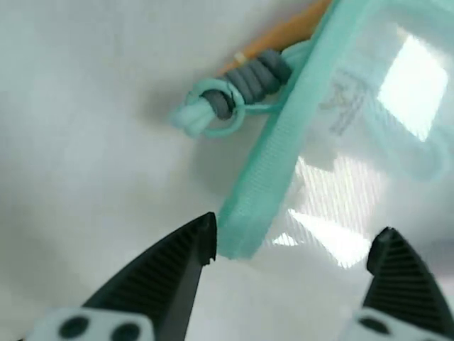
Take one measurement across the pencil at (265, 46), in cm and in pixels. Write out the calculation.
Real span: about 5.5 cm
Edge pixels: (220, 74), (325, 11)
Apparent span = sqrt((325 - 220)^2 + (74 - 11)^2) = 122 px
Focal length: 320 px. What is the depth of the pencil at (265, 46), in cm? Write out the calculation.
Depth = focal length * real span / apparent span = 320 * 5.5 / 122 = 14.4 cm
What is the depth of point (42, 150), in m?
0.19
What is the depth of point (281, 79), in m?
0.15
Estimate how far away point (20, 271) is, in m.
0.22
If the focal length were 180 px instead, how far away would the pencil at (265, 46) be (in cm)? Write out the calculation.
Depth = focal length * real span / apparent span = 180 * 5.5 / 122 = 8.1 cm
